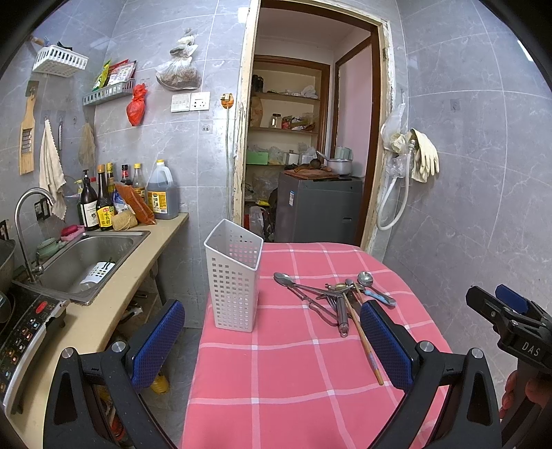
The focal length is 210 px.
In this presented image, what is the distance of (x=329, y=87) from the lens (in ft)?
5.622

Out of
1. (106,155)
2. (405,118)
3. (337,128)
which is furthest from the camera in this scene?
(337,128)

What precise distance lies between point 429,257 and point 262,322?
0.828m

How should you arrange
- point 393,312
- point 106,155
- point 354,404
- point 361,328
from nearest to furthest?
point 354,404 → point 361,328 → point 393,312 → point 106,155

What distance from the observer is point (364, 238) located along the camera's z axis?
44.63 inches

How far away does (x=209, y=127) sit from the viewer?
78.3cm

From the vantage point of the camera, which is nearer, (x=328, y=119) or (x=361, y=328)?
(x=361, y=328)

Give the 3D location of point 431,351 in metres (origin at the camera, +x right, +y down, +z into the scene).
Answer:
(0.062, 0.043, 0.057)

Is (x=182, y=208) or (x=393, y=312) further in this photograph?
(x=182, y=208)

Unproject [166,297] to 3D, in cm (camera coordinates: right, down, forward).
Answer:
(-61.2, 32.9, 108.6)

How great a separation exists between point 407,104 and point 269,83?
5.171ft

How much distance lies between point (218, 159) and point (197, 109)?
0.825 feet

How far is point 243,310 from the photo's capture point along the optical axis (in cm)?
33.4

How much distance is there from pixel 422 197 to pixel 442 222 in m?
0.175

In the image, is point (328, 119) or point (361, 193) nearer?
point (361, 193)

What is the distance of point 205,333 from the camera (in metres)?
0.341

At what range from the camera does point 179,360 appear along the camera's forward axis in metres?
0.961

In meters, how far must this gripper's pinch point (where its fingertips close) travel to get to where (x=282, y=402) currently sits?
0.202

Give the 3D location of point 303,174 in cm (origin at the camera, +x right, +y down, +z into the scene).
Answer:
(20.7, -44.1, 137.1)

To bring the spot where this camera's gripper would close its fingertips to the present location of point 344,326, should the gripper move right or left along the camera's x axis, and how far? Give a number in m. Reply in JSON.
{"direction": "right", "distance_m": 0.130}

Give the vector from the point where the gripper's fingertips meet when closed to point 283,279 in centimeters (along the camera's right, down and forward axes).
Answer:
(2.5, 5.9, 37.1)

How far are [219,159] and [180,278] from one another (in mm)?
644

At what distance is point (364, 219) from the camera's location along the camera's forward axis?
44.18 inches

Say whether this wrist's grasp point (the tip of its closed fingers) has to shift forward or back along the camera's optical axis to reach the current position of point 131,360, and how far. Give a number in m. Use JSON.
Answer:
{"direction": "back", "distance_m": 0.074}

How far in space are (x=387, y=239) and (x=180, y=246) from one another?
1110mm

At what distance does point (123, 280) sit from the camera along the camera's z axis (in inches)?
16.66

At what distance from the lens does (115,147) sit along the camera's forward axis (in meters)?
0.735
